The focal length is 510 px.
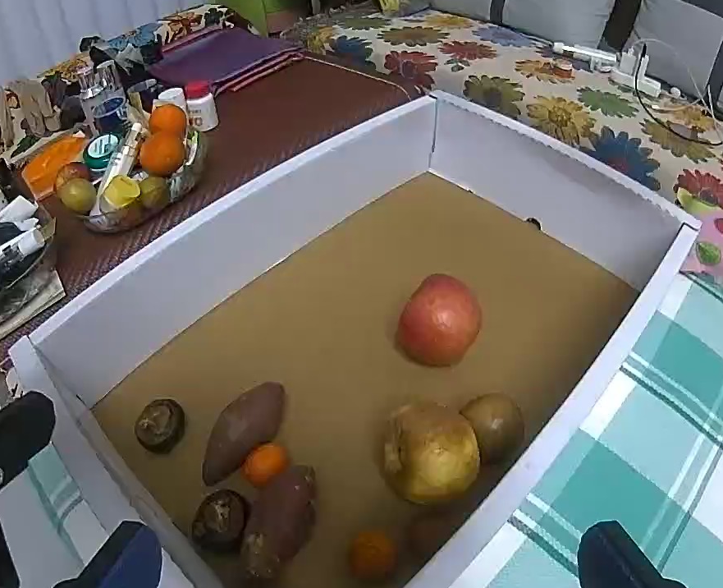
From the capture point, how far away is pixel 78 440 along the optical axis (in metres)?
0.26

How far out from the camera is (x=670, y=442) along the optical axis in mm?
350

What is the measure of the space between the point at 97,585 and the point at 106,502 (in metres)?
0.19

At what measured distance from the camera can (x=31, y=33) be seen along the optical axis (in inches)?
77.12

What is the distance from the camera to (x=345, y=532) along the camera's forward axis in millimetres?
313

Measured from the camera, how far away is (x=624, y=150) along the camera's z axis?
2.702 feet

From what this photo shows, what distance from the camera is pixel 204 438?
364mm

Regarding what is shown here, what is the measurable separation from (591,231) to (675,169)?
1.620 ft

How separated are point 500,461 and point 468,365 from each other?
0.09m

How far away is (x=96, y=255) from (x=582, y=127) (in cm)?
86.0

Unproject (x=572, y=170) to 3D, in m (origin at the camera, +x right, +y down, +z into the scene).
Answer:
(0.203, -0.127, 0.456)

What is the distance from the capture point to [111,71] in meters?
0.80

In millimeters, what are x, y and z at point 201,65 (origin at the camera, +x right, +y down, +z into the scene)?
(-366, -546, 1057)

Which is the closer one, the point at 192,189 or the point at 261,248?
the point at 261,248

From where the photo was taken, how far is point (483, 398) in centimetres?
33.9

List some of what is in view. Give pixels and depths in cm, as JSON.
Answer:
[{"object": "yellow apple", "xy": [431, 453], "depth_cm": 29.1}, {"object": "red apple", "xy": [439, 319], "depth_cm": 36.7}, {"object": "mat", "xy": [310, 112], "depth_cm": 89.1}, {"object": "small orange", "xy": [267, 463], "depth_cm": 32.2}, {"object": "bowl", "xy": [187, 182], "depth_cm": 70.2}]

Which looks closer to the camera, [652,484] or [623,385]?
[652,484]

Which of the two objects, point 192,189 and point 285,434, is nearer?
point 285,434
